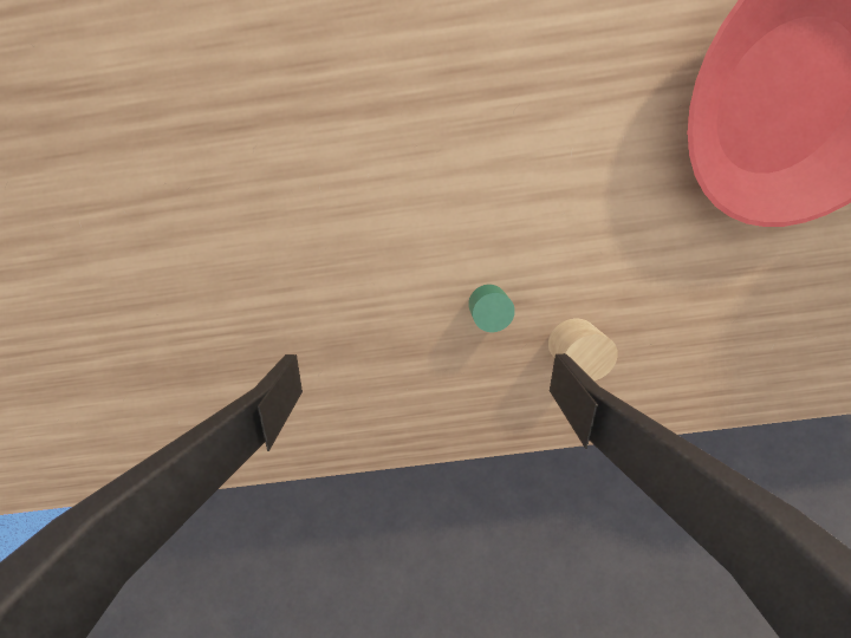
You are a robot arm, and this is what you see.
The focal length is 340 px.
Relative to my fingertips, how far to the side is the plate at (775,112) (inches)?
right: 9.1 inches

What movement along the gripper's own three axes takes its tips to the point at (807,203) (inches)?
right: 10.2 inches, up: 2.5 inches, forward: 4.3 inches

does the gripper's pointing line pass within 0.8 inches of the cylinder at (491,308)
nope

is the gripper right of the cylinder at (584,346)
nope

By how much, and which way, is the point at (84,395) off to the side of the gripper (inches)?
left: 11.7 inches

How far is the point at (403,327) laterally from where the fingertips are (inches)?
left: 0.6 inches

Give the vertical distance between the gripper's pointing direction and the point at (84,395) in the hand-mounted camera view. (in inches)
down: 3.7 inches

